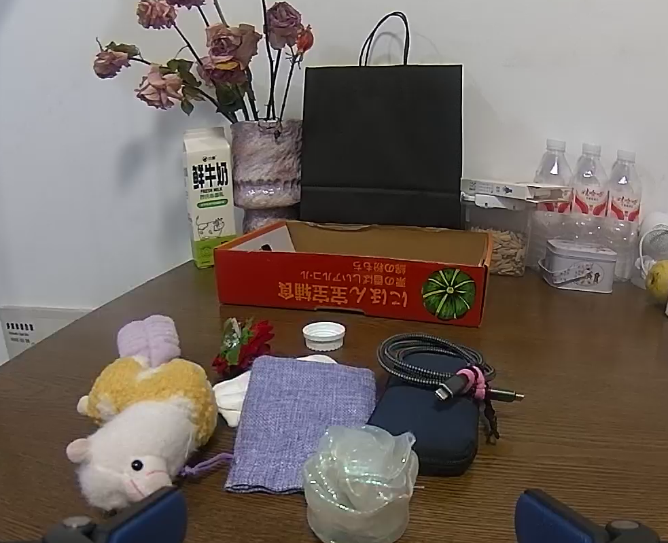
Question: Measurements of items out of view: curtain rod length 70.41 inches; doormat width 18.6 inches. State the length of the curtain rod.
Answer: The curtain rod is 70.41 inches long.

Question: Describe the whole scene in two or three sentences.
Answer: A brown wooden table against a pale wall holds a mix of household items. Near the front are a plush toy, a purple cloth pouch, a dark case with a coiled cable on it and a crumpled translucent bag, with an open red box behind them. Further back stand a vase of drooping pink roses, a milk carton, a large black bag and some clear bottles.

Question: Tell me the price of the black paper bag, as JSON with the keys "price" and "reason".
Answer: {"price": null, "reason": "The photo doesn't show what the bag cost."}

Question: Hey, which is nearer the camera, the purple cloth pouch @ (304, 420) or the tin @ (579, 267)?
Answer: purple cloth pouch

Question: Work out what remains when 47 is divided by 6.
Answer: A remainder of 5.

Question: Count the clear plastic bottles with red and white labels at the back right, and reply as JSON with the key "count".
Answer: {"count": 3}

